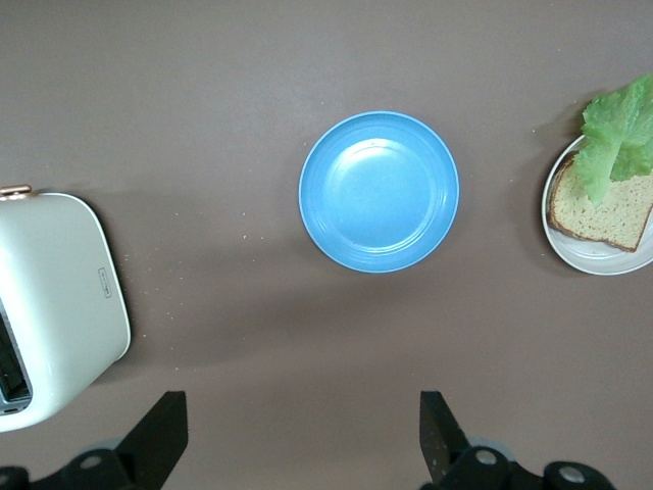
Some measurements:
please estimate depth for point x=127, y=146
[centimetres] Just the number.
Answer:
48.8
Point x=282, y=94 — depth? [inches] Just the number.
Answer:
19.0
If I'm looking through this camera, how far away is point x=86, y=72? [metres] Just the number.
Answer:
0.469
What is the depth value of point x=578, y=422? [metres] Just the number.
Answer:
0.591
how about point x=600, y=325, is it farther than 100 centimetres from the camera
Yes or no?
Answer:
no
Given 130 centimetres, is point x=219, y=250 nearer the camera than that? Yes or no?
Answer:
yes
